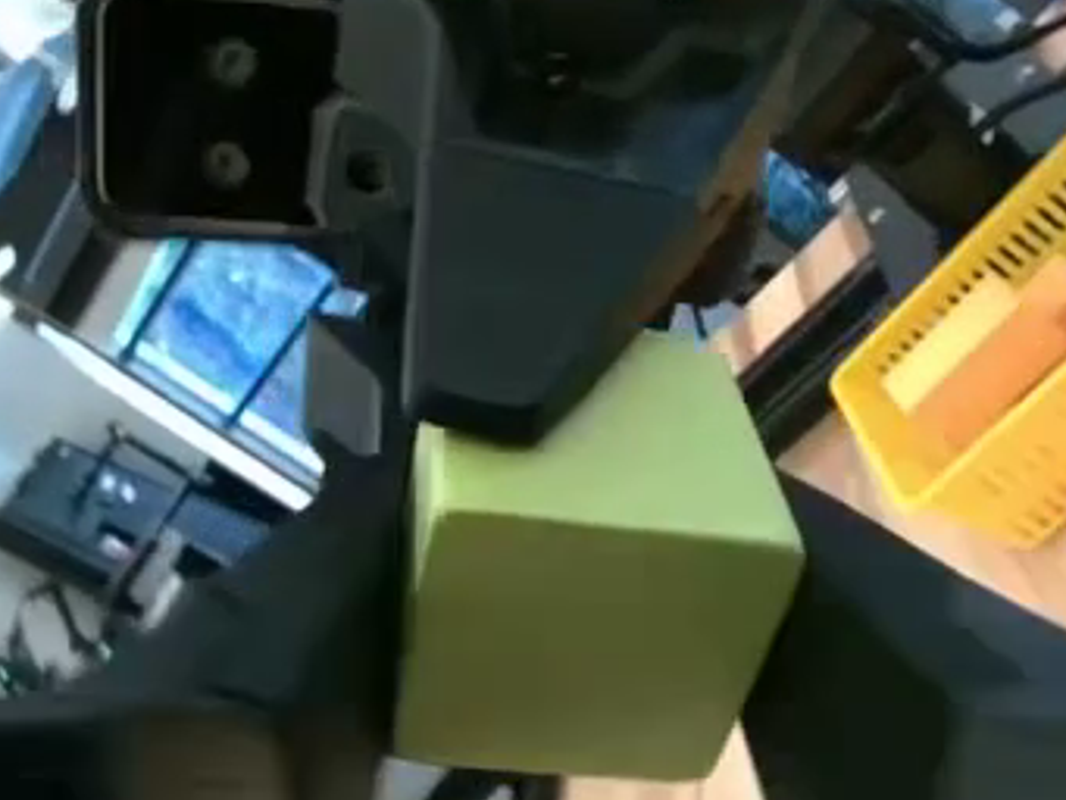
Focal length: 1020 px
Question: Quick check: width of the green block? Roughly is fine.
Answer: It's about 30 millimeters across.

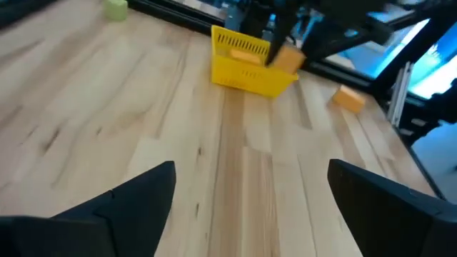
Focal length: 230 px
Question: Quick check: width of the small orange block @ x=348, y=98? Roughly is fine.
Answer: It's about 39 millimeters across.

